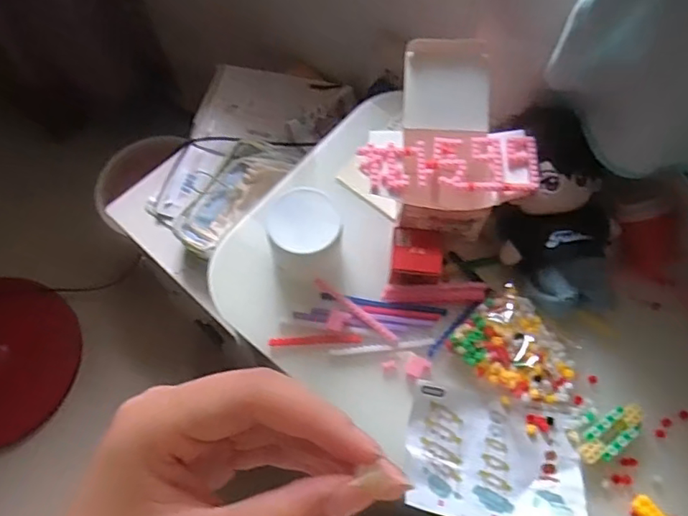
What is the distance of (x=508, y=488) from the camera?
0.517m

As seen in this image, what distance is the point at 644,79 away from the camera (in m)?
0.470

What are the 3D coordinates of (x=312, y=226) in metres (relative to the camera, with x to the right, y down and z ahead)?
(-0.032, -0.032, 0.558)

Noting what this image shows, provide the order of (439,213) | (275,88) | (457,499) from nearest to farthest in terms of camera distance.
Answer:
(457,499)
(439,213)
(275,88)

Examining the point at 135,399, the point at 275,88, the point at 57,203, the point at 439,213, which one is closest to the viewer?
the point at 135,399

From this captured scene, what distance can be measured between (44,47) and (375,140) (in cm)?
117.6

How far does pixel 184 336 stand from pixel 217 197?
75.5 cm

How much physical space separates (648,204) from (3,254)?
5.062 feet

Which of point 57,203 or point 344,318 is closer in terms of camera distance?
point 344,318

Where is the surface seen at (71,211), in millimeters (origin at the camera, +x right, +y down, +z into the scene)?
(-806, -137, 1620)

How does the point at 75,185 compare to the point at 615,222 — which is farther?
the point at 75,185

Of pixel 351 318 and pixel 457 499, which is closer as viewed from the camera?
pixel 457 499

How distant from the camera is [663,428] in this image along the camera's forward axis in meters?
0.541

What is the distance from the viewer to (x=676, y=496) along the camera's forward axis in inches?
20.19

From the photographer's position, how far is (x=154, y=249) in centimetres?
81.6

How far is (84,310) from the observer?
1.344m

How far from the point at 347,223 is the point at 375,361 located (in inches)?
8.15

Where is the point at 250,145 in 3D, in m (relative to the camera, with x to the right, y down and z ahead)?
(-0.141, -0.171, 0.832)

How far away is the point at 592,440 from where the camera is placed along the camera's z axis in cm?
51.8

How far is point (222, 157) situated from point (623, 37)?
1.888 ft

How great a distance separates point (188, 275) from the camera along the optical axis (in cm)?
81.3

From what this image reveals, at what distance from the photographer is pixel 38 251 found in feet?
5.129

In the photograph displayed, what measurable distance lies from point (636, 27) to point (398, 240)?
0.282 m
